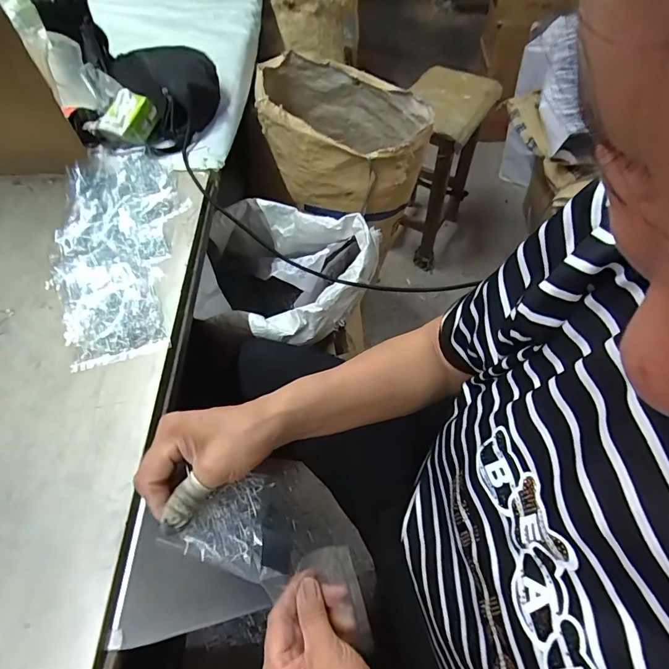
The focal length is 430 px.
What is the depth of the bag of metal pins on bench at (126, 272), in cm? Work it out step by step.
Opposite edges: (133, 150), (95, 367)
Actual size ~ 26.7 cm
Apparent size = sqrt((133 - 95)**2 + (367 - 150)**2) = 220 px
Distance from the camera = focal length * actual size / apparent size = 430 * 26.7 / 220 = 52.2 cm
